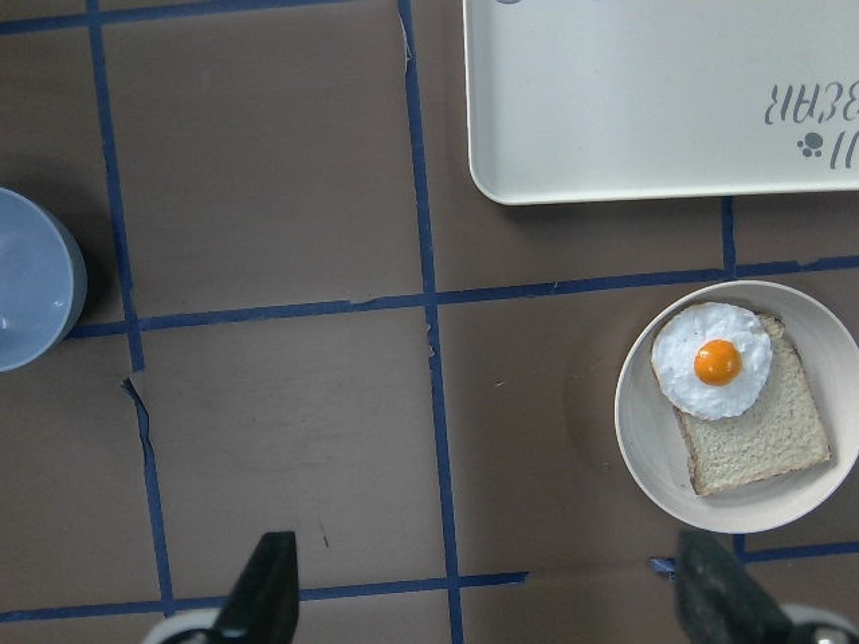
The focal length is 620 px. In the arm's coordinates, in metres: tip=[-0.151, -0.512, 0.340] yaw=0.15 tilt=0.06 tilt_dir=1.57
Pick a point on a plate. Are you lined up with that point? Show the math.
Plate: pixel (651, 442)
Going straight down, the gripper lands at: (448, 373)
Offset right in the image ≈ 0.160 m
Offset up in the image ≈ -0.058 m
Image right, in the arm's axes = (cos(yaw), sin(yaw)) = (cos(0.15), sin(0.15)) = (0.989, 0.149)
Image up, in the arm's axes = (-sin(yaw), cos(yaw)) = (-0.149, 0.989)
Move = offset right × image right + offset up × image up = 0.160 × (0.989, 0.149) + (-0.058) × (-0.149, 0.989) = (0.167, -0.034) m
New position = tip + move = (-0.151, -0.512) + (0.167, -0.034) = (0.016, -0.546) m
Length of the move = √(0.167² + (-0.034)²) = 0.170 m
Lined up (within 0.02 m)? 0.170 ≥ 0.02, so no
